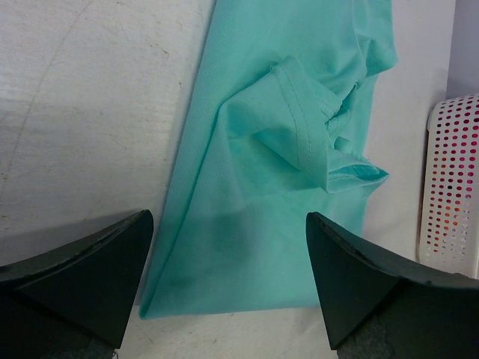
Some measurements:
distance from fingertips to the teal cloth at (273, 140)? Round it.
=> 0.07 m.
